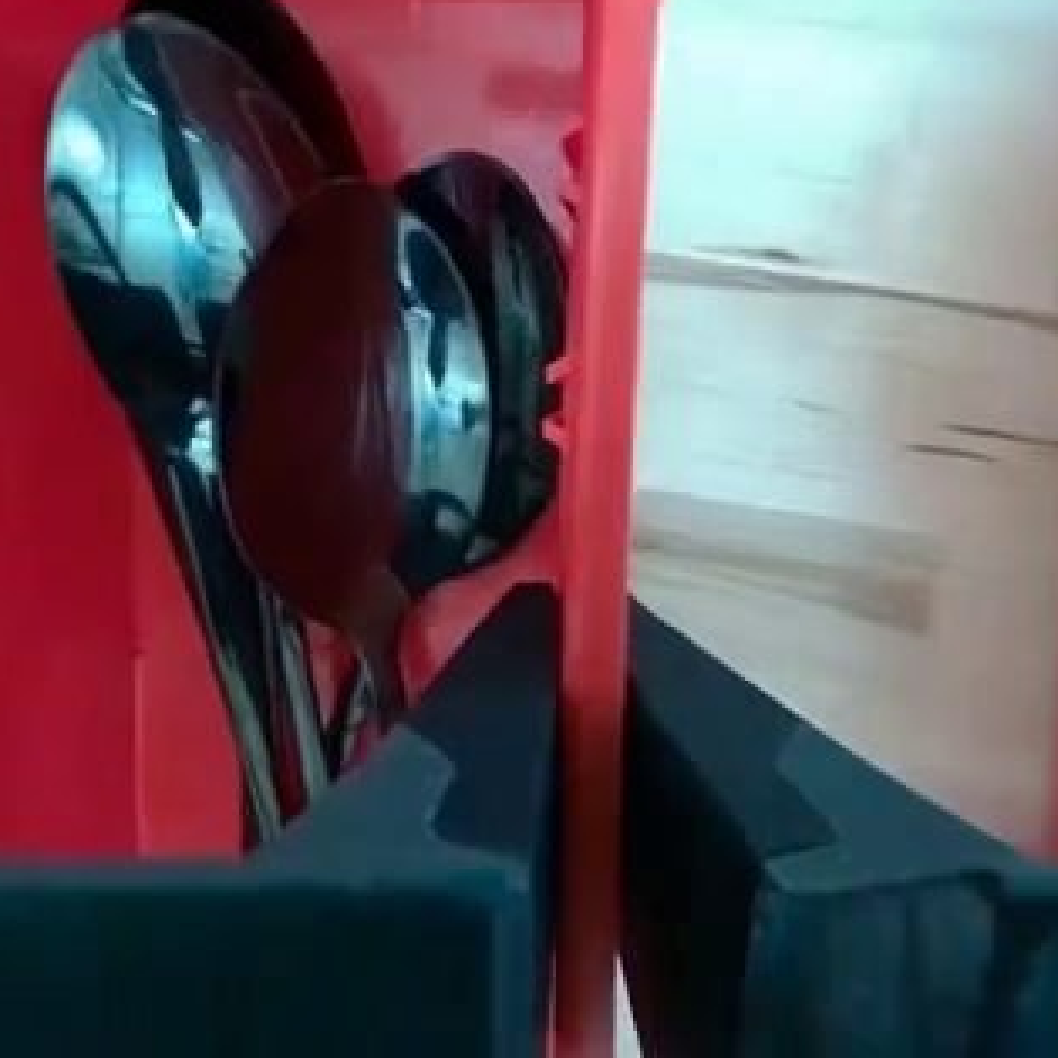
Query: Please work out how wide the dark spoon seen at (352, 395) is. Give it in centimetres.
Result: 3.5 centimetres wide.
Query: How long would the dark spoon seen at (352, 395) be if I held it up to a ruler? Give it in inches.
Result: It comes to about 2.4 inches.
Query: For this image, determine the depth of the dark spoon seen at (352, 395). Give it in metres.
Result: Somewhere near 0.142 metres.
